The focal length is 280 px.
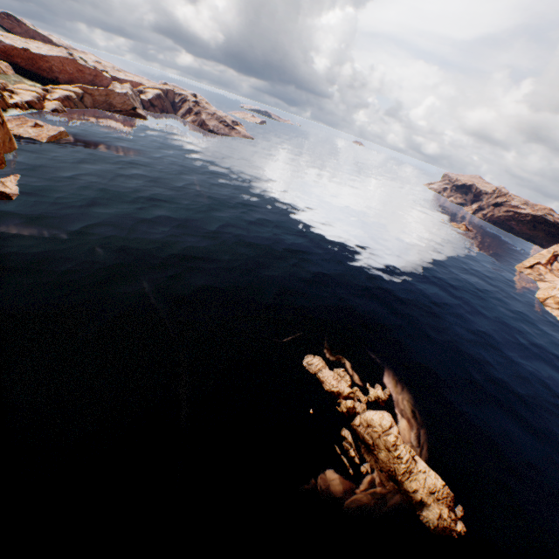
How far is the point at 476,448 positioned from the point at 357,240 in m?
46.0

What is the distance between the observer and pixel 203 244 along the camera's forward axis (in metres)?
44.4

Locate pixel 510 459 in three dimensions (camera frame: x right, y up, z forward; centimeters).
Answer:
(2292, -1790, 2773)

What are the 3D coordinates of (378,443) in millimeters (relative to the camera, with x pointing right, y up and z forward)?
(8457, -13971, 23844)

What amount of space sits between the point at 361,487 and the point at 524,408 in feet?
89.4

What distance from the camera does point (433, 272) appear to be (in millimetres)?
62875

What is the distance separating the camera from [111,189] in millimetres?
51000

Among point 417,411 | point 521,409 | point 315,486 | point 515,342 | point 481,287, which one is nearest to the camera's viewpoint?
point 315,486

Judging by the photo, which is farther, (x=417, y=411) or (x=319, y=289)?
(x=319, y=289)

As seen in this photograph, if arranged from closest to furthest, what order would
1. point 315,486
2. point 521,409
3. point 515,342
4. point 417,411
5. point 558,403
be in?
point 315,486 < point 417,411 < point 521,409 < point 558,403 < point 515,342

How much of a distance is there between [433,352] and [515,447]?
12516mm

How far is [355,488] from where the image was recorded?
21547mm

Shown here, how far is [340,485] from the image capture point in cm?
2142

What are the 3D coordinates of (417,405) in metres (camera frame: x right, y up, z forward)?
(14.89, -13.58, 30.06)

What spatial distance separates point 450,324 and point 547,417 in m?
15.9

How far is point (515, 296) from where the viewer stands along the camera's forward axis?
65688 millimetres

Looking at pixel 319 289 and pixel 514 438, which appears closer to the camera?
pixel 514 438

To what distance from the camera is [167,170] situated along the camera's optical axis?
67500 millimetres

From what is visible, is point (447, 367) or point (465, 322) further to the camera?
point (465, 322)

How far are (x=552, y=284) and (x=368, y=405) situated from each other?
81.6 m

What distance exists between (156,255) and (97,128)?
6630cm

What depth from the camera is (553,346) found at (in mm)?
50375

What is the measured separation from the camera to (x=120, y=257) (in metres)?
36.1
